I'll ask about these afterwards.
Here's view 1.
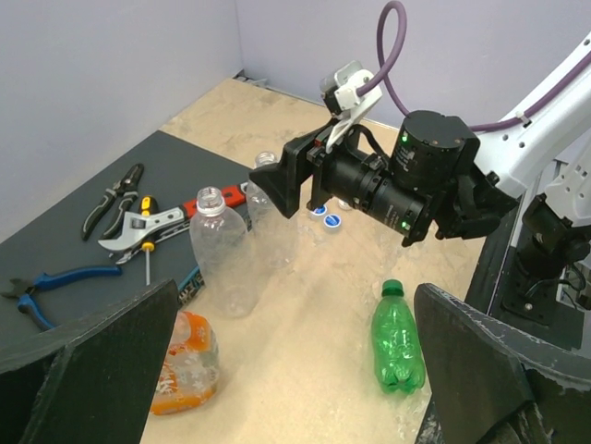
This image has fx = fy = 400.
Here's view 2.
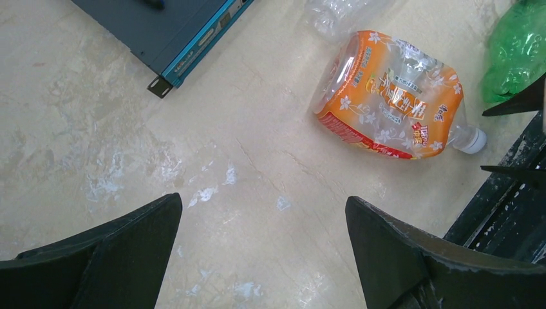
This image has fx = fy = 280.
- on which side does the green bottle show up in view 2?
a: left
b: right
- b
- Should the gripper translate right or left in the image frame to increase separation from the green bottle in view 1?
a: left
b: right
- a
